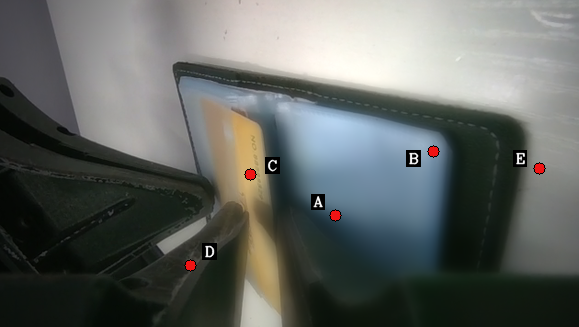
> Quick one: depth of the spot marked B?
Roughly 9.5 cm from the viewpoint.
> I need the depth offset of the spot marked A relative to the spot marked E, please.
Depth difference is 4.6 cm.
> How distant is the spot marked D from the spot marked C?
6.7 cm
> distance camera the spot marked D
8.4 cm.
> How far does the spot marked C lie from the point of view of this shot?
14.7 cm from the camera.
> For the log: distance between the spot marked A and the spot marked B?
My estimate is 4.4 cm.
